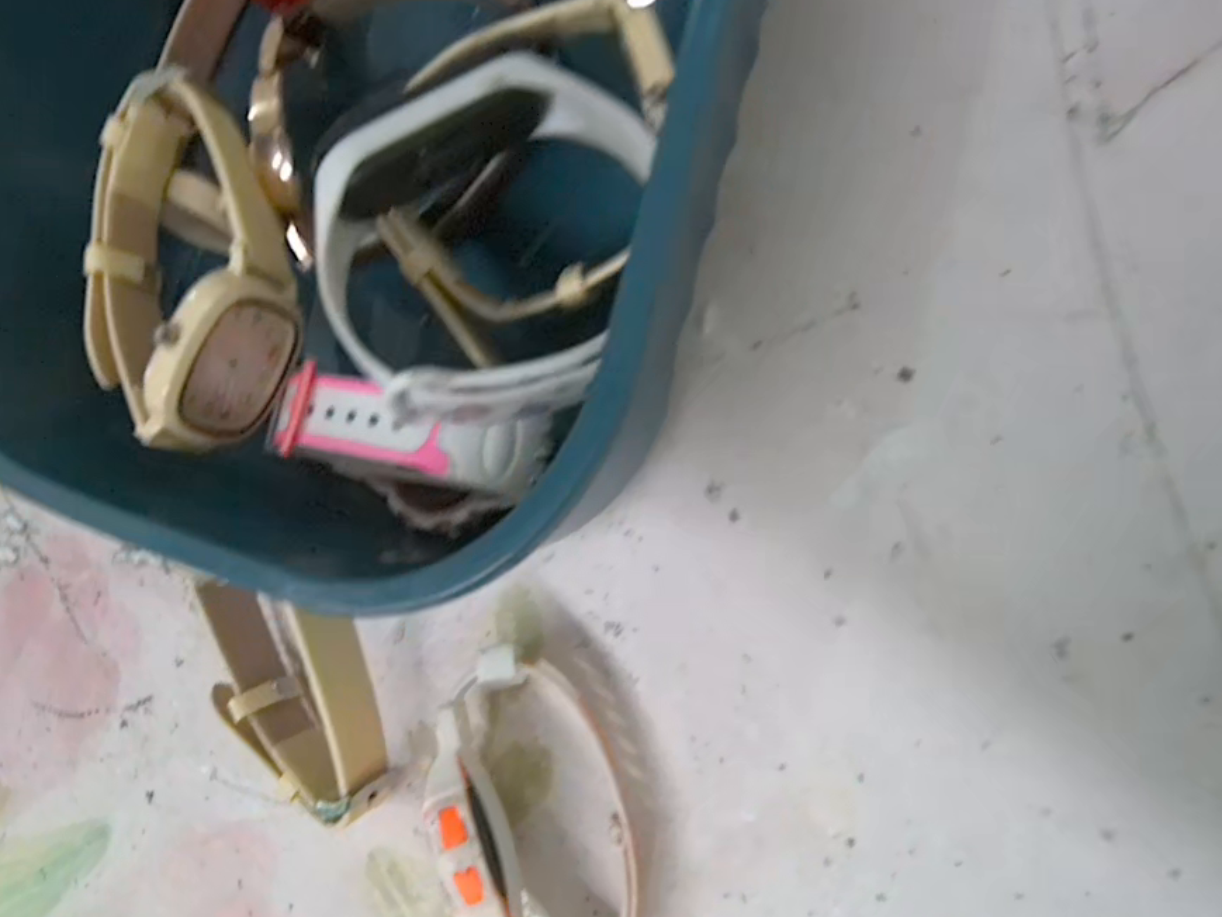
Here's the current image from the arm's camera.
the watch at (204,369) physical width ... 4.3 cm
